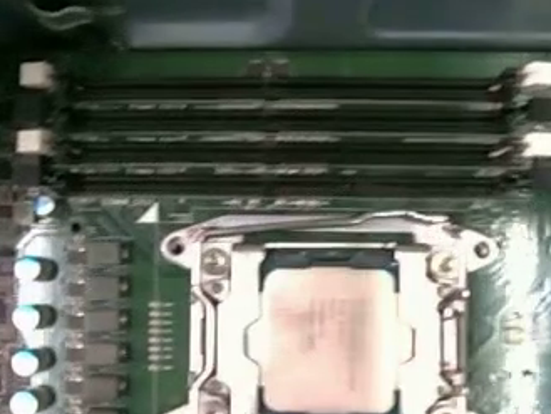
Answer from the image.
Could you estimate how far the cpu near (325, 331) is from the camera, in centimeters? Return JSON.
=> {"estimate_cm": 19.6}
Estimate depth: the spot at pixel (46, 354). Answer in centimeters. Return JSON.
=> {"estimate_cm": 19.9}
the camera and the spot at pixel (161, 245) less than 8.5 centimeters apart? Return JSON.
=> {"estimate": false}
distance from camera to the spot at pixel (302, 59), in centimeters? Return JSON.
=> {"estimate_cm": 21.5}
